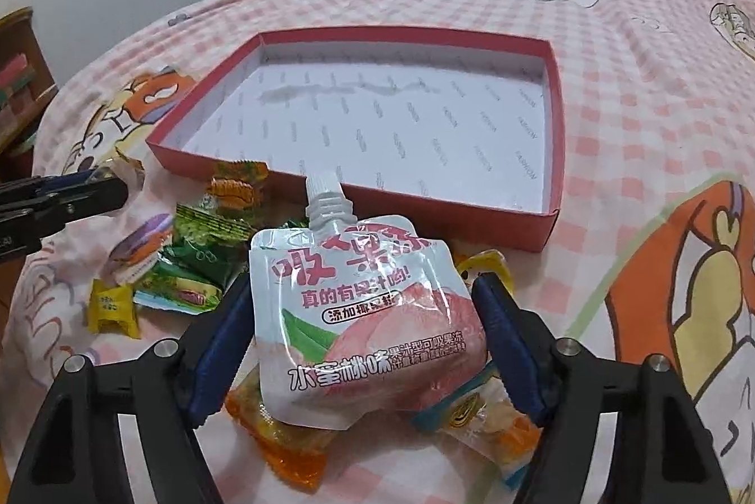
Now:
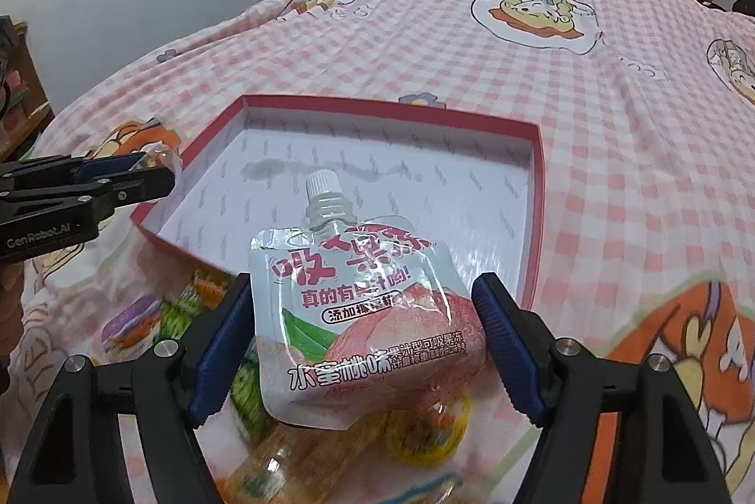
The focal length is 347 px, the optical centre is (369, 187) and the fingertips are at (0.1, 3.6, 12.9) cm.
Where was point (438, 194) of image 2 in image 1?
[457, 104]
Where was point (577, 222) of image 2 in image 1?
[594, 128]
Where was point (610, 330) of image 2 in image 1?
[641, 220]
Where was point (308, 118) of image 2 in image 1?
[324, 50]
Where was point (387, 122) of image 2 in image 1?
[404, 46]
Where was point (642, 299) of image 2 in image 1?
[667, 196]
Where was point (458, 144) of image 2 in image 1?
[472, 64]
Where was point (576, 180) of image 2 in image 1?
[589, 96]
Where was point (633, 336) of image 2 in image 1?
[663, 229]
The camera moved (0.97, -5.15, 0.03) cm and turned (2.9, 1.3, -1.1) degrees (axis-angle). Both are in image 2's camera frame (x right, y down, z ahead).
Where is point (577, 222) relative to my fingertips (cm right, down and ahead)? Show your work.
Same point in image 1: (594, 128)
Lens distortion: too large to triangulate
Depth ≈ 20.9 cm
Right of the camera ≈ 14.4 cm
Down from the camera ≈ 2.4 cm
Offset = (right, down, depth) − fingertips = (14.4, 2.4, 20.9) − (0.1, 3.6, 12.9) = (14.3, -1.2, 8.0) cm
Between the fingers? no
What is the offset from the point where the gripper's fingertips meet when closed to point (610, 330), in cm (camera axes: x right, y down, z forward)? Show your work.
Same point in image 1: (641, 220)
Lens distortion: too large to triangulate
Depth ≈ 14.8 cm
Right of the camera ≈ 13.5 cm
Down from the camera ≈ 8.0 cm
Offset = (right, down, depth) − fingertips = (13.5, 8.0, 14.8) − (0.1, 3.6, 12.9) = (13.4, 4.4, 1.9) cm
Between the fingers? no
